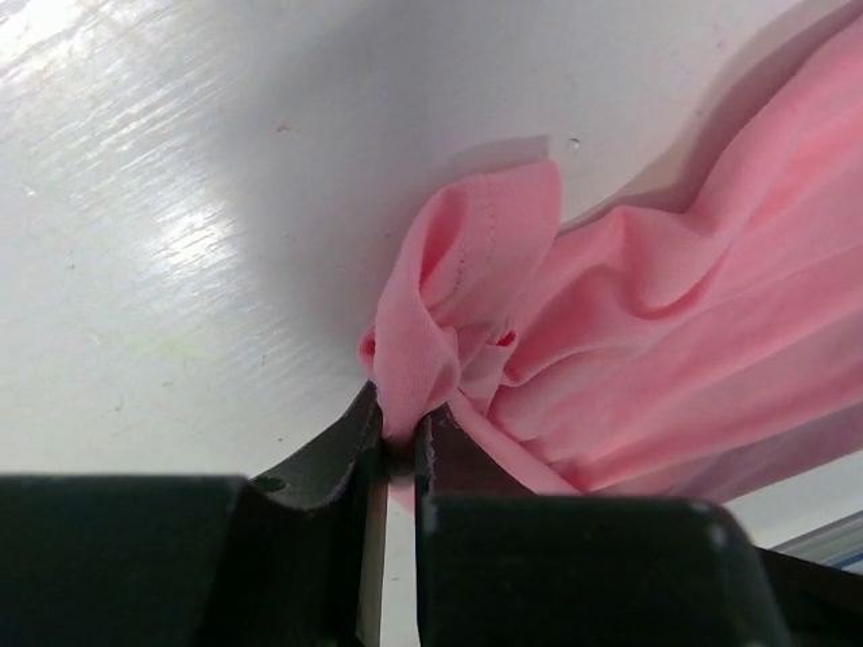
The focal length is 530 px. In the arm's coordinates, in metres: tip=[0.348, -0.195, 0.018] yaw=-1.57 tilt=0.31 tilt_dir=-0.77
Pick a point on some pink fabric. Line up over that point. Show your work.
Pink fabric: at (645, 351)
Spot straight below the gripper: (403, 371)
Offset right in the picture ≈ 0.073 m
Offset up in the picture ≈ 0.002 m
Picture right, in the arm's axes = (cos(yaw), sin(yaw)) = (cos(-1.57), sin(-1.57)) = (0.001, -1.000)
Picture up, in the arm's axes = (-sin(yaw), cos(yaw)) = (1.000, 0.001)
Move = offset right * picture right + offset up * picture up = 0.073 * (0.001, -1.000) + 0.002 * (1.000, 0.001) = (0.002, -0.073) m
New position = tip + move = (0.348, -0.195) + (0.002, -0.073) = (0.350, -0.268) m
Distance to move = sqrt(0.002^2 + (-0.073)^2) = 0.073 m
Already lined up (within 0.02 m)? 0.073 >= 0.02, so no
